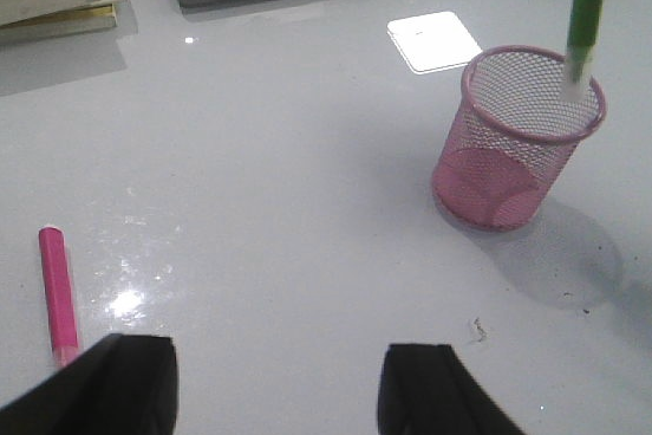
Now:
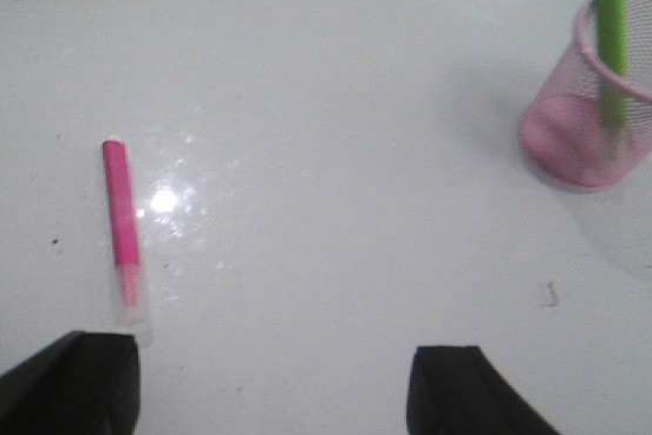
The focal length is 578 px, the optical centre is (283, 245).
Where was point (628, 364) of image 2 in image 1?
[561, 390]
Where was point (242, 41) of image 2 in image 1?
[170, 127]
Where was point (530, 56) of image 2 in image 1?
[435, 118]
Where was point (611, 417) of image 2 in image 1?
out of view
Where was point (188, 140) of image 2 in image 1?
[123, 221]
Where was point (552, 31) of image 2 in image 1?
[451, 95]
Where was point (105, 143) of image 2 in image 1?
[41, 231]
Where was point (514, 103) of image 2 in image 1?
[425, 160]
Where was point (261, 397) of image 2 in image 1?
out of view
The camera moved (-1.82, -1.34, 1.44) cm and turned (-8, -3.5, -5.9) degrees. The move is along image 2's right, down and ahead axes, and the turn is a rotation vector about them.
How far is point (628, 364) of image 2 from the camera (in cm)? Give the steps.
In image 1: (561, 390)
Lens distortion: small
Corrected for the turn = (561, 390) rotated by (8, 3.5, 5.9) degrees = (585, 339)
Parallax in x = 585 - 628 = -43 px
Pixels from centre = 585 - 283 = 302 px
Depth = (focal length * move right - pixels from centre * move ahead) / parallax = (578 * (-1.82) - 302 * 1.44) / (-43) = (-1051.96 - 434.88) / (-43) = -1486.84 / (-43) = 34.6 cm
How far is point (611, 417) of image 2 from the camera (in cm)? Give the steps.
In image 1: out of view, so can't triangulate
Depth: about 33.2 cm
